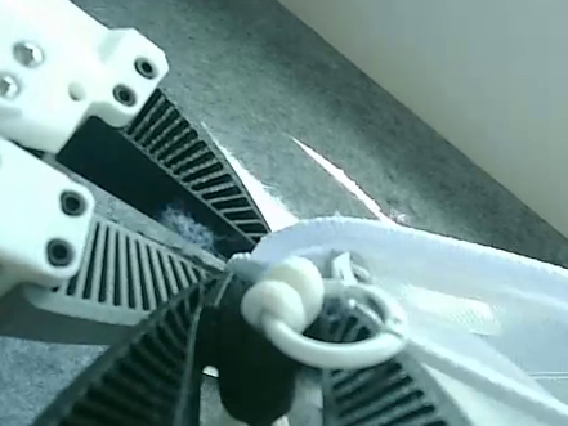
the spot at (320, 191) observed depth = 0.45m
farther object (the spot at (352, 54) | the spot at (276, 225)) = The spot at (352, 54)
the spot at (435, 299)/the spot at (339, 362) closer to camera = The spot at (339, 362)
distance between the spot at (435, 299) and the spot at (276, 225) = 0.27m
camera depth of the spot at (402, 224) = 0.46m
